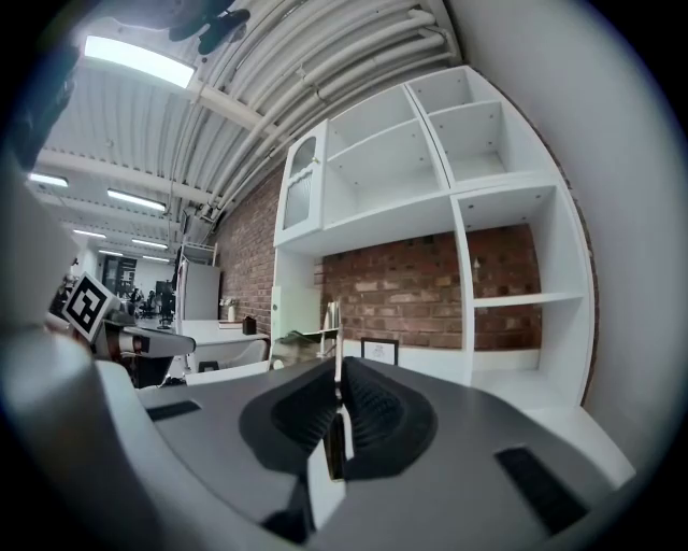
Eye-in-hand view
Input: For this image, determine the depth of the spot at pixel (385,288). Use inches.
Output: 28.3in
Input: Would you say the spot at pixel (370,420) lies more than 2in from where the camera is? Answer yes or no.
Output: yes
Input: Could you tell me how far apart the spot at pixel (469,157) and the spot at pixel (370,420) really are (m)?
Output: 0.876m
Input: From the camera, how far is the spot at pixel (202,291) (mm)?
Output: 1861mm
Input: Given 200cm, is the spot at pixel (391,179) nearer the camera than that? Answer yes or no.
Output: yes
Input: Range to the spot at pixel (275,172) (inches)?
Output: 63.1in
